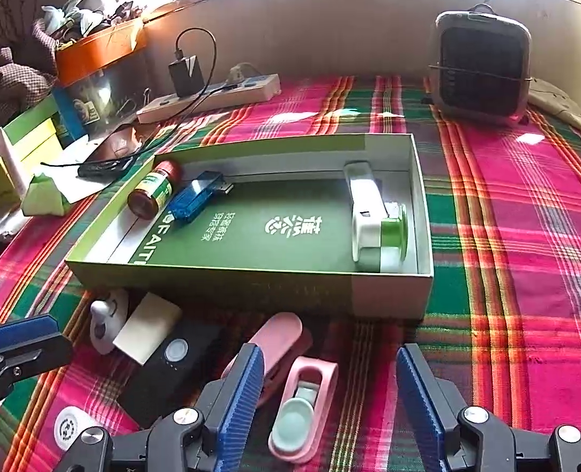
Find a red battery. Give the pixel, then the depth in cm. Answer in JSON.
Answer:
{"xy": [155, 187], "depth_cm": 26.4}

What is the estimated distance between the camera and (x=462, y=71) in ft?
0.98

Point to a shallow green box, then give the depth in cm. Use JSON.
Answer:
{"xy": [244, 278], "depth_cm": 16.2}

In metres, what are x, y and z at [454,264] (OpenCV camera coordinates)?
(0.098, 0.016, 0.180)

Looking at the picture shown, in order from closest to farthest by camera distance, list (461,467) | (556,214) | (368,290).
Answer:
(461,467)
(368,290)
(556,214)

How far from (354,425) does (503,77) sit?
359 millimetres

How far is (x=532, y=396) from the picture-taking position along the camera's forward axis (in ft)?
0.36

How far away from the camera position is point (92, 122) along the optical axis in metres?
0.61

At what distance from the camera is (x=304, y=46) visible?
53.6cm

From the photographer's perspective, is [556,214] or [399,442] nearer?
[399,442]

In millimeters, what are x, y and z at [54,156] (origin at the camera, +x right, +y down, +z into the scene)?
(-476, -170, 525)

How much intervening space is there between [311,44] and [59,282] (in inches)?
21.15

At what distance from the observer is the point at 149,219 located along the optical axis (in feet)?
0.90

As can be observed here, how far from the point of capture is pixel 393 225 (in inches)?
6.96

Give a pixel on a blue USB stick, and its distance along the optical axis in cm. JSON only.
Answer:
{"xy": [198, 195], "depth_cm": 26.1}

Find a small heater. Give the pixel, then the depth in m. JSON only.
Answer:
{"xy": [482, 64], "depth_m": 0.280}

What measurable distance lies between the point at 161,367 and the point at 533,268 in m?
0.22

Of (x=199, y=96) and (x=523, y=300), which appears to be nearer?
(x=523, y=300)

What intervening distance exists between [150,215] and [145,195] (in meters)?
0.02

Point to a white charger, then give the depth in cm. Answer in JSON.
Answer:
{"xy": [150, 328], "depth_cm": 16.4}

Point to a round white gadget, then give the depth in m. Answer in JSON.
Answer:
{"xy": [107, 320], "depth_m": 0.173}

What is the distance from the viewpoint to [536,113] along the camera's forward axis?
1.132 ft

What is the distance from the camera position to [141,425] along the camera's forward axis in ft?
0.39
